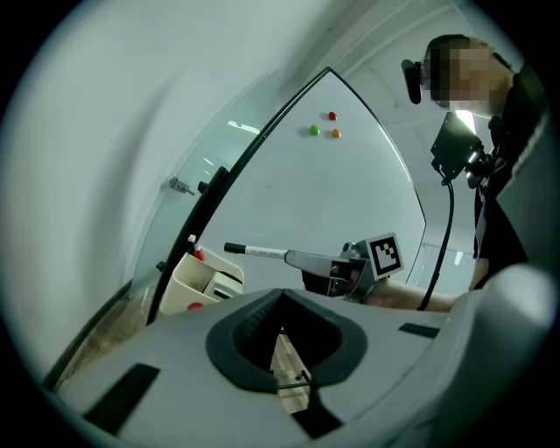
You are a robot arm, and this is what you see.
Input: Can you tell me which is farther away, the marker near (253, 250) or pixel (370, 183)? Reply in plain English.
Output: The farther one is pixel (370, 183).
Input: is pixel (325, 188) nearer to camera compared to the caddy near (202, 283)
Output: No
Input: Say how far the caddy near (202, 283) is from the marker near (253, 250). (Unit: centimeters) Reply in plain English.
Output: 11.6 centimetres
Input: Depth-wise, pixel (367, 165) or pixel (213, 247): which comes first? Reply in plain English.
Output: It's pixel (213, 247).
